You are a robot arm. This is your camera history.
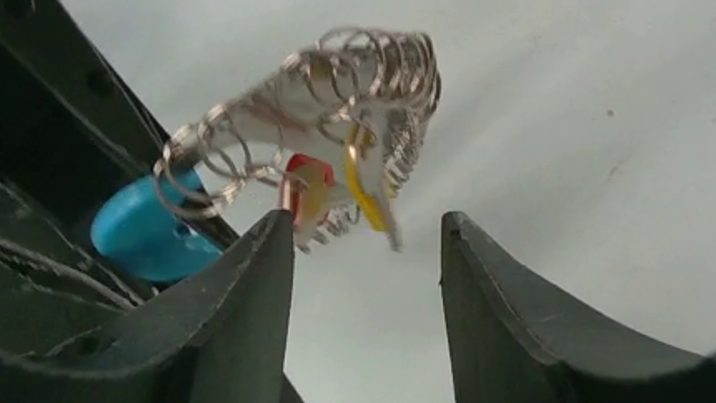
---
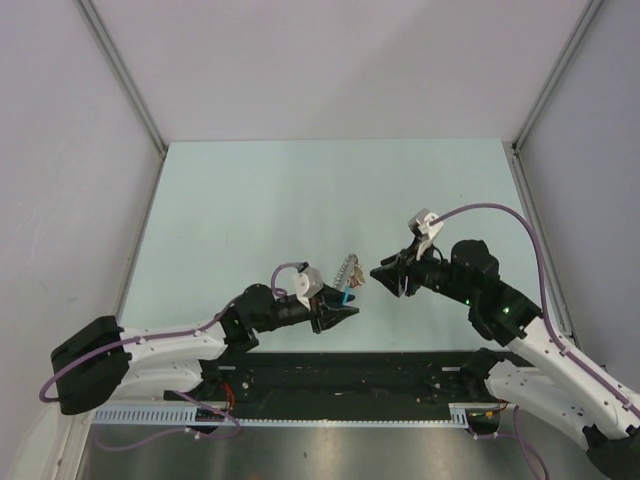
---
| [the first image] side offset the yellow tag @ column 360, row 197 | 0.2 cm left. |
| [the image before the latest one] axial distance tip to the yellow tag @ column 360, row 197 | 3.0 cm. |
